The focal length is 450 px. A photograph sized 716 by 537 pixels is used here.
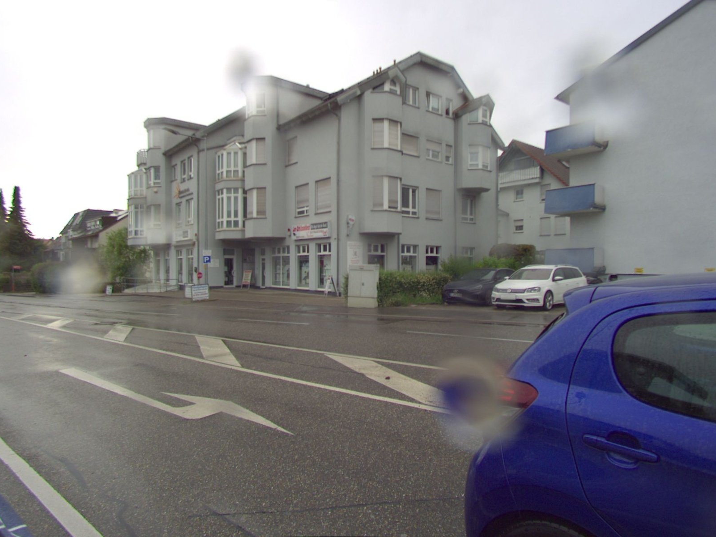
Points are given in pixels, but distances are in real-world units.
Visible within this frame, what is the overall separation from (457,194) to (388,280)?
13.1 m

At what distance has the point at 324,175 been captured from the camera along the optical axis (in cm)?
2297

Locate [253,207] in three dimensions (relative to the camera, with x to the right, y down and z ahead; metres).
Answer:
(-6.09, -3.45, 25.57)

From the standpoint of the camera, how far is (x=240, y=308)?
59.7ft

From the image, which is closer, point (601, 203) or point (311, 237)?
point (601, 203)

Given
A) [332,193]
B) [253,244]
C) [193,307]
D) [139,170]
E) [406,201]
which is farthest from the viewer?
[139,170]

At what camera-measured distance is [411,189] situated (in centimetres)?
2538

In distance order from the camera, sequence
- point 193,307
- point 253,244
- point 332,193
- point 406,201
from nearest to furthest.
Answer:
point 193,307
point 332,193
point 406,201
point 253,244

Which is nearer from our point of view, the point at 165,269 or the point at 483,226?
the point at 483,226

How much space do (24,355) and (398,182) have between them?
17941 mm

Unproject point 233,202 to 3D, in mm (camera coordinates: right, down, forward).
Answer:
(-7617, -3898, 26861)

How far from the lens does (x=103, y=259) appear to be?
1839 inches

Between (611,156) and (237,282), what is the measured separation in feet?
72.4

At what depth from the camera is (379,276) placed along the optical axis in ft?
54.6

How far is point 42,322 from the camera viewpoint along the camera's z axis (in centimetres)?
1393

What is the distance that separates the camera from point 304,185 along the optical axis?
2447 cm

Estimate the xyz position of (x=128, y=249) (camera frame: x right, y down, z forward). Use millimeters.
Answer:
(-20477, -1605, 38788)

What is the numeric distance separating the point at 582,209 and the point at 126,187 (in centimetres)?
3162

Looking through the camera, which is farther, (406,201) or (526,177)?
(526,177)

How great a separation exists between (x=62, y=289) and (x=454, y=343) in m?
38.4

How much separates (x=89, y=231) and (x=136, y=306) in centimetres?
4927

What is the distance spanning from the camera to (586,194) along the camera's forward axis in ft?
64.1

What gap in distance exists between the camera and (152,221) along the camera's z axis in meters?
32.1
